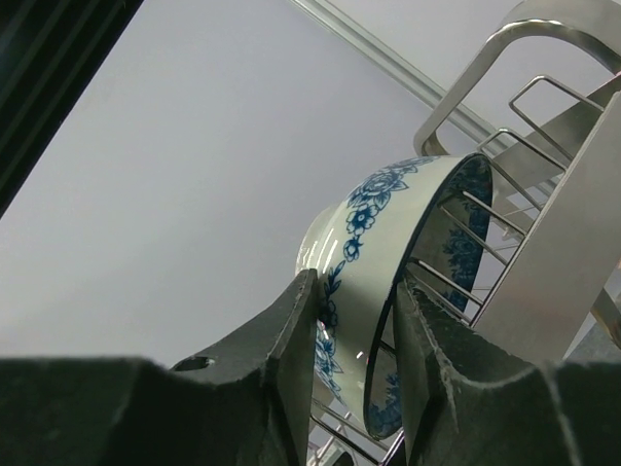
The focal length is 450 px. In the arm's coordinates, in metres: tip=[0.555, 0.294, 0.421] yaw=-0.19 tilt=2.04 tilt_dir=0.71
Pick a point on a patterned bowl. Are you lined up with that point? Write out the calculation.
Patterned bowl: pixel (389, 226)
Spot straight below the gripper: (356, 277)
Offset right in the image ≈ 0.021 m
Offset up in the image ≈ -0.007 m (measured in the arm's xy plane; from this camera angle, the point appears above the landing spot)
Image right, in the arm's axes = (cos(yaw), sin(yaw)) = (cos(-0.19), sin(-0.19)) = (0.982, -0.189)
Image up, in the arm's axes = (-sin(yaw), cos(yaw)) = (0.189, 0.982)
Move = offset right × image right + offset up × image up = 0.021 × (0.982, -0.189) + (-0.007) × (0.189, 0.982) = (0.019, -0.011) m
New position = tip + move = (0.555, 0.294) + (0.019, -0.011) = (0.574, 0.283) m
Distance to move = √(0.019² + (-0.011)²) = 0.022 m
Lined up (within 0.02 m)? 0.022 ≥ 0.02, so no
